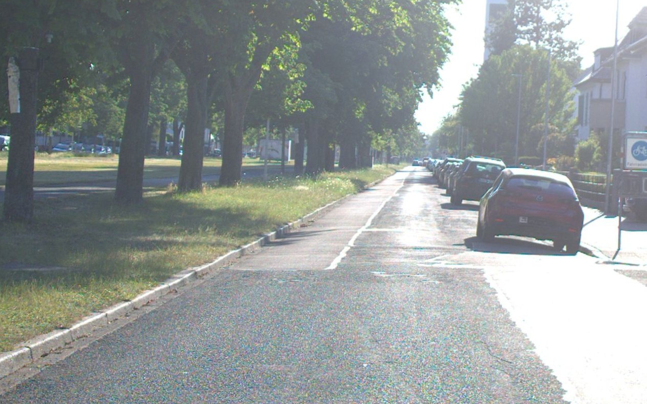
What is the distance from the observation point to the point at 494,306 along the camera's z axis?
59.6ft

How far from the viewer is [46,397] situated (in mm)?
11373

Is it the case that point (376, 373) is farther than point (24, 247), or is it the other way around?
point (24, 247)

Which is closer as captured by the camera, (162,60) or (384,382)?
(384,382)

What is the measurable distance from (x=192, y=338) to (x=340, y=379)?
300 cm

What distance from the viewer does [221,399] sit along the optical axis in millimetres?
11345

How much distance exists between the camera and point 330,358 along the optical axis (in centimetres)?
1362

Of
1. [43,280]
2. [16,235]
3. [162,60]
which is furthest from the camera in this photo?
[162,60]

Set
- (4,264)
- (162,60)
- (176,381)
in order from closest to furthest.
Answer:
(176,381) → (4,264) → (162,60)

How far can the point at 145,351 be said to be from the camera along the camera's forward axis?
14.0 metres

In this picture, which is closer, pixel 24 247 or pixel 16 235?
pixel 24 247

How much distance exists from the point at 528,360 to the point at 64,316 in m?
4.15

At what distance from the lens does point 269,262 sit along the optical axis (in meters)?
26.0

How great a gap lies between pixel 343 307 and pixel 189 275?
164 inches

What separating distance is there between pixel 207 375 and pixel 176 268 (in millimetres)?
9590

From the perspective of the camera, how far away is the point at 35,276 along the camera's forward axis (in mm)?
18793

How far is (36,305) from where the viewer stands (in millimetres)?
15334

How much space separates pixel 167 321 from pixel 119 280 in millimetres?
2456

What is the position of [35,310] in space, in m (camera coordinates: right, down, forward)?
(-2.46, 0.92, 15.07)

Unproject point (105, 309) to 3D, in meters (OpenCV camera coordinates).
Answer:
(-2.03, 1.00, 16.45)

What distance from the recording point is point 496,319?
55.6 ft

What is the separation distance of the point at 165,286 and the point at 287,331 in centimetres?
425

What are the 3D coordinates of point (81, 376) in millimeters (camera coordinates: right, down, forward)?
(-1717, 1226, 12525)
